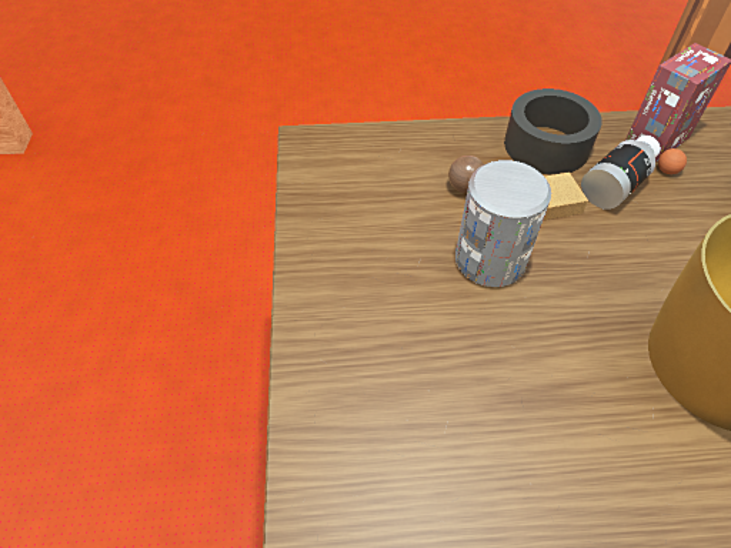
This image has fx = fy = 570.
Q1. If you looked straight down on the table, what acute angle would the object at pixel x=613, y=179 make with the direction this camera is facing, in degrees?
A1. 45°.

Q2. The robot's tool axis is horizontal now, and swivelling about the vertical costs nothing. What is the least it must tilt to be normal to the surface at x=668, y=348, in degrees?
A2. 5°.

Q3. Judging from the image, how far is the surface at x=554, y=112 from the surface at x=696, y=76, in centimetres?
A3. 15.7 cm.

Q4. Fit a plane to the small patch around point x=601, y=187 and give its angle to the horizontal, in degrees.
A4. 90°.

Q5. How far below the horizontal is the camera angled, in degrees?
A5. 52°.

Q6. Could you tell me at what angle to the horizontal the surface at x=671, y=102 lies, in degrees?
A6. 90°.

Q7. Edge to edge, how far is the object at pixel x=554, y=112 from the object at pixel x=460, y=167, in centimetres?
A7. 6.0 cm.

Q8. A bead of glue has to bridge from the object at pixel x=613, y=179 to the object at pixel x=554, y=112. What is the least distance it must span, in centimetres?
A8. 2.1 cm.

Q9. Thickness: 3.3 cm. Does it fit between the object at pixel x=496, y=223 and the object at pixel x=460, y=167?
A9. Yep.

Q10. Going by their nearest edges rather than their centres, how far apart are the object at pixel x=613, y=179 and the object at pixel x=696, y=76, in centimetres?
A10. 1.6 cm.

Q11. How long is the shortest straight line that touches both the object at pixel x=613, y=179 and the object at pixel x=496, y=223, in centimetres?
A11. 11.4 cm.

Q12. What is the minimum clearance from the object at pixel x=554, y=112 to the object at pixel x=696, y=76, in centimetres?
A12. 4.6 cm.

